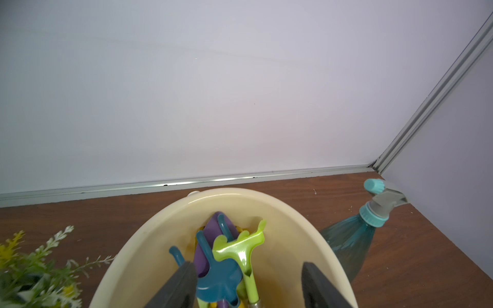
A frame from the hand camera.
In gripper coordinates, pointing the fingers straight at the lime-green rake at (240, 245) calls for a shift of 0.7 centimetres to the left and 8.2 centimetres down.
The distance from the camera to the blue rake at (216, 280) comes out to 19.6 centimetres.
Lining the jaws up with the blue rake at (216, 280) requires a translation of 3.4 centimetres to the left and 10.9 centimetres down.
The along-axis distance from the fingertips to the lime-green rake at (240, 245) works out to 7.9 centimetres.
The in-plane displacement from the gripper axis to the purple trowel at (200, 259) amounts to 5.5 centimetres to the left and 10.1 centimetres down.
